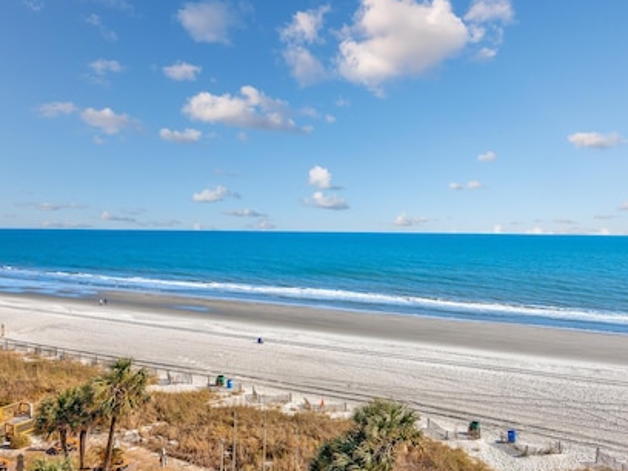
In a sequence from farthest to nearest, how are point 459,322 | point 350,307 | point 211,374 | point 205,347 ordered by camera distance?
point 350,307, point 459,322, point 205,347, point 211,374

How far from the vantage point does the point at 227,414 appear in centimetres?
3305

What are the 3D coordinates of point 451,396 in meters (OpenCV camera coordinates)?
(11.11, 13.12, 38.85)

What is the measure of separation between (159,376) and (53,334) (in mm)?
22029

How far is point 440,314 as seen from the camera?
7342 centimetres

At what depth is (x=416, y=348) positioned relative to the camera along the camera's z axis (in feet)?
172

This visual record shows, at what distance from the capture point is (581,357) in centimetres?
5006

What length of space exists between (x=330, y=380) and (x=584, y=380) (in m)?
22.4

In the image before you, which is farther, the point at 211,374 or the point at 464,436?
the point at 211,374

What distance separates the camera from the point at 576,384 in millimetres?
41785

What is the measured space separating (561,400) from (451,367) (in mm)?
10182

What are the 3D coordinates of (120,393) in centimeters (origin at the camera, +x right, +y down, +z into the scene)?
(-922, 760, 2285)

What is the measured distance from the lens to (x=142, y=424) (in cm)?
3218

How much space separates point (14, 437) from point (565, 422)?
118 ft

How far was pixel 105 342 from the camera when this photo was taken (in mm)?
53004

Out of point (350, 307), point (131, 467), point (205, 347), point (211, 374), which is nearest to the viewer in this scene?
point (131, 467)

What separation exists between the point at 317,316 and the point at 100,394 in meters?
49.6

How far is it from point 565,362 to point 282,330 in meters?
31.6

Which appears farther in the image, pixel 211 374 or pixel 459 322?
pixel 459 322

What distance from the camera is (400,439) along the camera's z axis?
52.5 ft

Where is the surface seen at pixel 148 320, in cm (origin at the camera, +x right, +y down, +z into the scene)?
(-2210, 1163, 6455)

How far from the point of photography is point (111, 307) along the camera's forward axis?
74276mm

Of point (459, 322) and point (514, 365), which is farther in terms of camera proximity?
point (459, 322)
